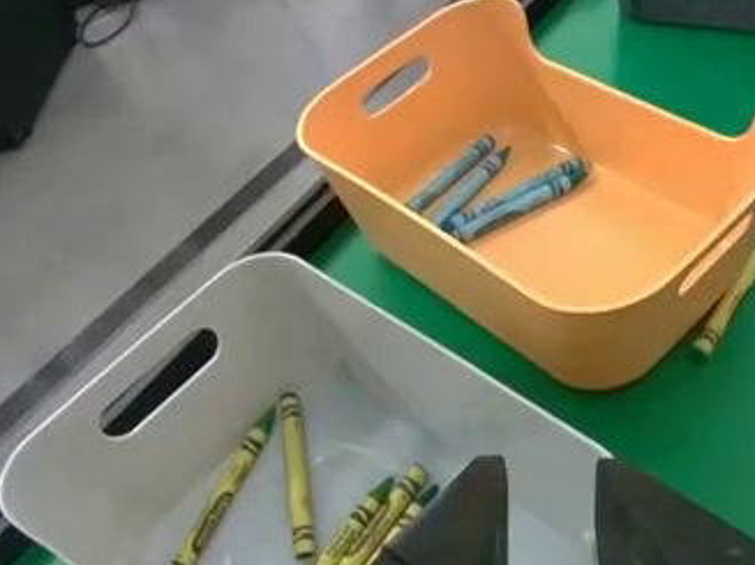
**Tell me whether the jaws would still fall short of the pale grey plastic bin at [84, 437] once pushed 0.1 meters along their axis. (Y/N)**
Y

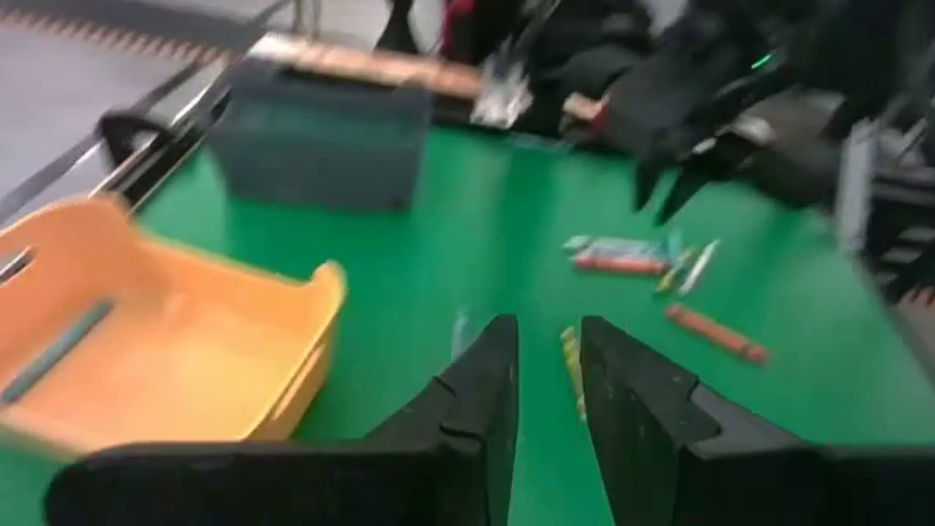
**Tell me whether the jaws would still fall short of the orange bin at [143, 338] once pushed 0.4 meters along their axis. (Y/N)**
N

